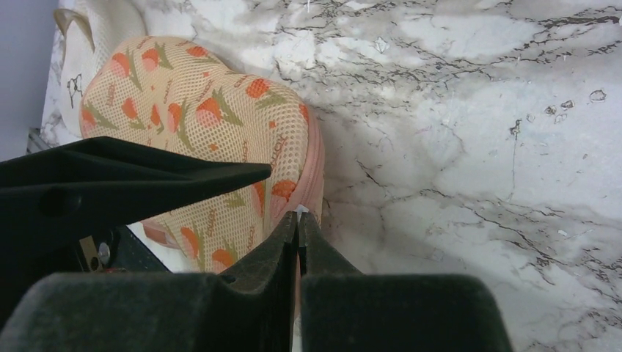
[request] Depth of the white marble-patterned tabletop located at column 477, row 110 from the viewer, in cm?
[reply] about 18.2 cm
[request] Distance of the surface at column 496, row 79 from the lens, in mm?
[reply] about 176 mm
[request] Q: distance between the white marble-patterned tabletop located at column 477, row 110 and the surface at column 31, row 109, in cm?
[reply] about 76.1 cm
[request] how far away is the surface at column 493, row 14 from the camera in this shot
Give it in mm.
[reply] about 177 mm
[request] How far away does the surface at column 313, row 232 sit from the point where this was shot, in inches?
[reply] about 4.4 in
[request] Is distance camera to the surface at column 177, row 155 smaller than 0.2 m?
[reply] yes
